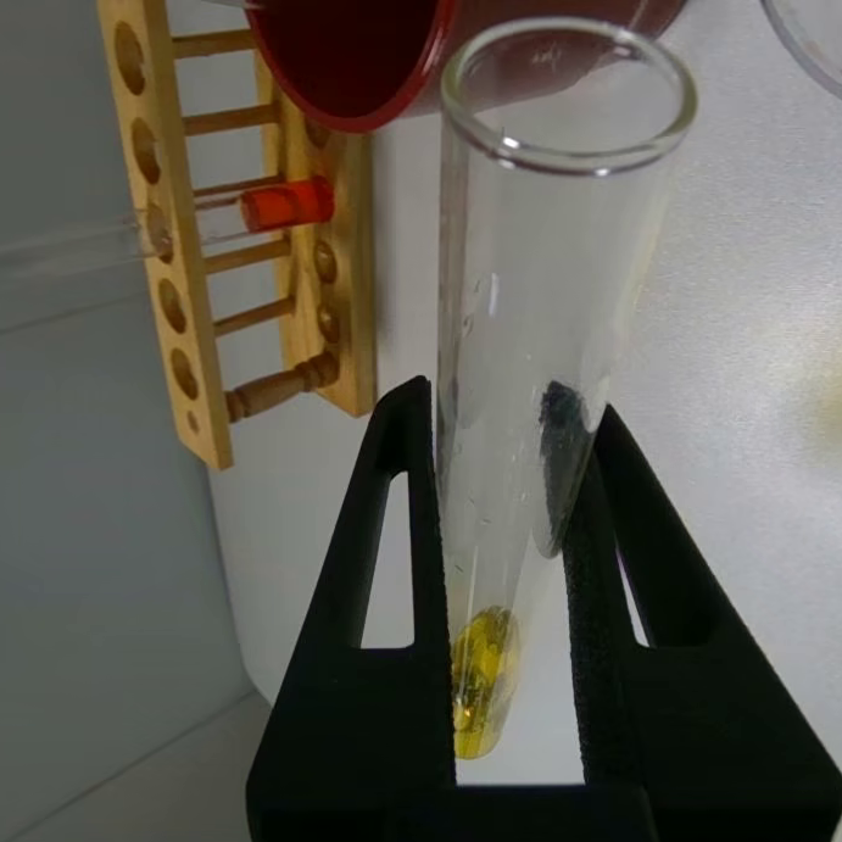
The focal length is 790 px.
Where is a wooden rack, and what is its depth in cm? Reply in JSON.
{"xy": [318, 254], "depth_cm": 36.2}
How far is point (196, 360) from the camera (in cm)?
31.3
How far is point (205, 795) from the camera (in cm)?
77.2
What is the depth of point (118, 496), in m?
0.59
